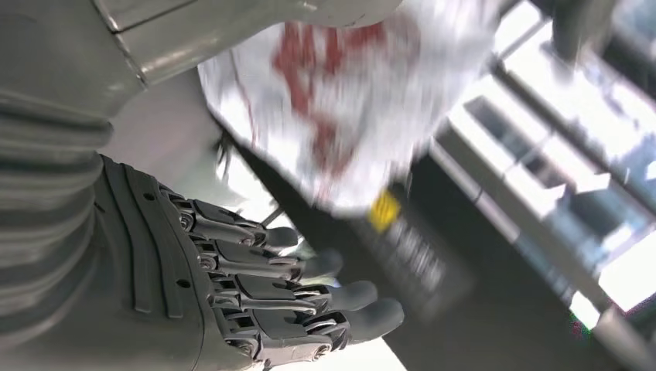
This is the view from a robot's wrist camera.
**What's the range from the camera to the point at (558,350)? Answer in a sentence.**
The distance from the camera to the point at (558,350) comes out to 26 centimeters.

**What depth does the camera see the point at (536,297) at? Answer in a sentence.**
The point at (536,297) appears at a camera distance of 27 centimeters.

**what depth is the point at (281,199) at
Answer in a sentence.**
The distance from the camera to the point at (281,199) comes out to 35 centimeters.

